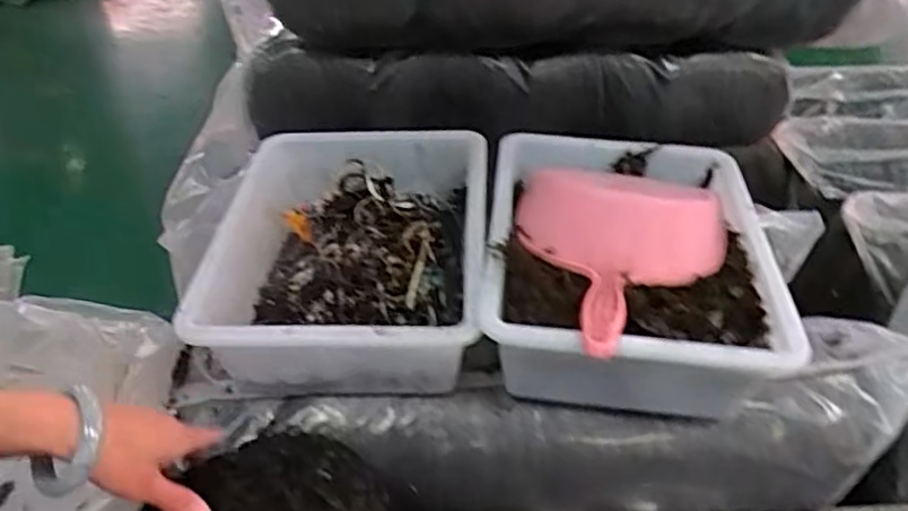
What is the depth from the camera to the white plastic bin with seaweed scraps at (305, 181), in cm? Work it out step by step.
Edge pixels: (173, 317), (477, 317)
True size parallel to the image plane ~ 33.6 cm
Size in pixels = 477 - 173 = 304 px
Focal length ~ 700 px
Depth = focal length * true size / size in pixels = 700 * 33.6 / 304 = 77.4 cm
